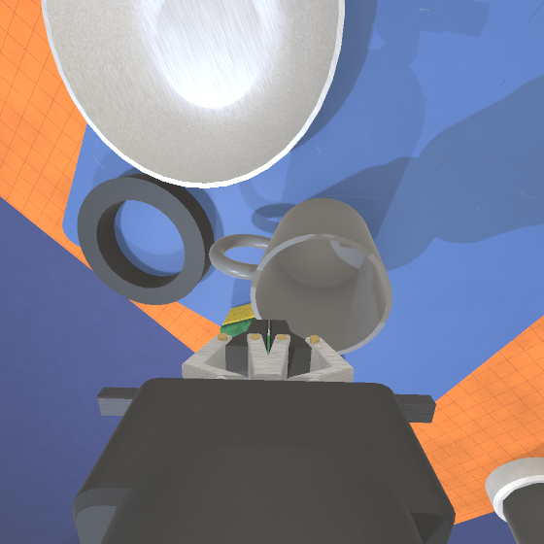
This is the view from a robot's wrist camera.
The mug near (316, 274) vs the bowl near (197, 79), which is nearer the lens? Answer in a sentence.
For the mug near (316, 274) versus the bowl near (197, 79), closer to the camera is the bowl.
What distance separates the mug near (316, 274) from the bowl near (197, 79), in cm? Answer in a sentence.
From the mug near (316, 274) to the bowl near (197, 79) it is 16.8 cm.
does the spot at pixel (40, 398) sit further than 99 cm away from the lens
yep
